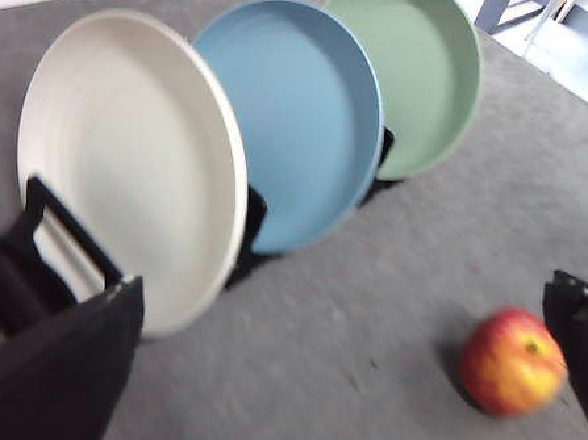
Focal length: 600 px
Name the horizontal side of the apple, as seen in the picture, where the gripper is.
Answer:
Left.
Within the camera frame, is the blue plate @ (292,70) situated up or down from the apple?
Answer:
Up.
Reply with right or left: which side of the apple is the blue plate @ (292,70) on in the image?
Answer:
Left.
